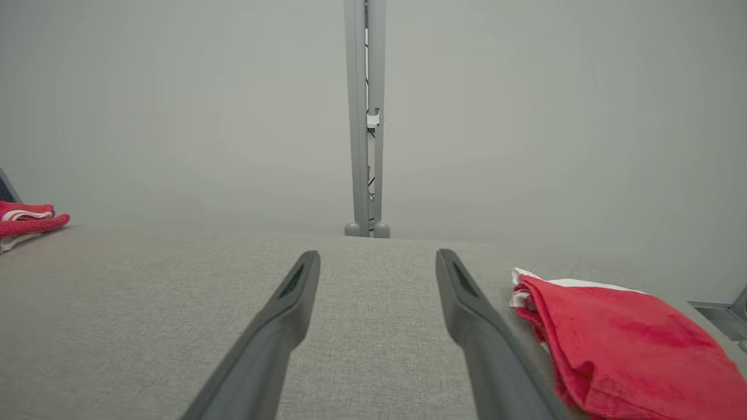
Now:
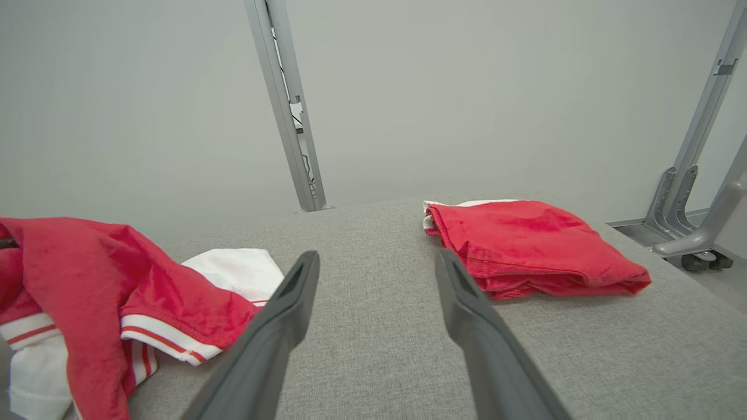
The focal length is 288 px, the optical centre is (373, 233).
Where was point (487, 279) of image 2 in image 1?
[608, 418]
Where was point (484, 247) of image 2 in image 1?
[613, 375]
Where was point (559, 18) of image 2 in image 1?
[688, 68]
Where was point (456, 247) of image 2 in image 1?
[569, 359]
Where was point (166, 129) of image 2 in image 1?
[241, 119]
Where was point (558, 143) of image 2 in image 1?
[653, 204]
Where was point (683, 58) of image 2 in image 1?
out of view
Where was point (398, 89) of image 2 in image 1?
[486, 116]
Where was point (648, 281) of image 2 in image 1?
out of view
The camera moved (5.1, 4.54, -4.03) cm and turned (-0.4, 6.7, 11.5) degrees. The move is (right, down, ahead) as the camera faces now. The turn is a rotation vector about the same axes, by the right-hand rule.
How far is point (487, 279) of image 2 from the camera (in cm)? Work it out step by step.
Match in image 1: (608, 418)
Lens distortion: too large to triangulate
Estimated depth ~ 22.0 cm
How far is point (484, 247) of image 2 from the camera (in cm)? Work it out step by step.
Match in image 1: (613, 375)
Lens distortion: too large to triangulate
Estimated depth ~ 22.5 cm
